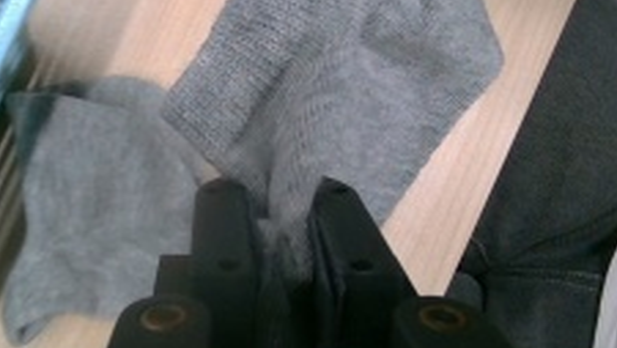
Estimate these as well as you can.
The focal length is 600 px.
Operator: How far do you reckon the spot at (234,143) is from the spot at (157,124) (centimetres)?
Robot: 9.7 centimeters
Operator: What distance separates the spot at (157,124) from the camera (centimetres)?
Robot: 20.2 centimeters
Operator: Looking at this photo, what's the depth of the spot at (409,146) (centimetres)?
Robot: 12.4 centimeters
